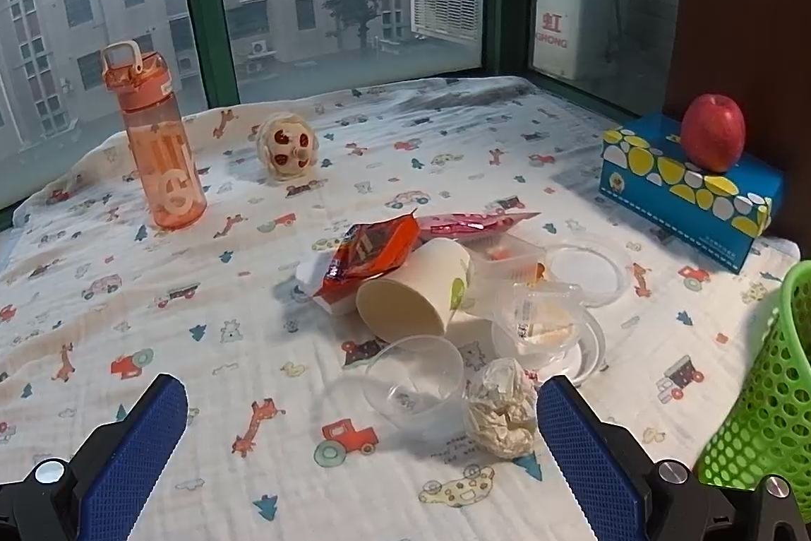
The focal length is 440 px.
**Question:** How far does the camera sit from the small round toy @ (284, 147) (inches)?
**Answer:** 21.2 inches

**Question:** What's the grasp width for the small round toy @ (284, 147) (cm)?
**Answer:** 8.2 centimetres

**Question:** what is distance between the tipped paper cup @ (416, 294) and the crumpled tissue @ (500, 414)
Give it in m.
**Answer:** 0.103 metres

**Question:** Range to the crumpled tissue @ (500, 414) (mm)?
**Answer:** 244 millimetres

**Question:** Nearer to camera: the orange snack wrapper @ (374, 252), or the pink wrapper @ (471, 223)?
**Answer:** The orange snack wrapper

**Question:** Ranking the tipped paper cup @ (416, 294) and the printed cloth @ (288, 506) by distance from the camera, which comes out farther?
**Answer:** The tipped paper cup

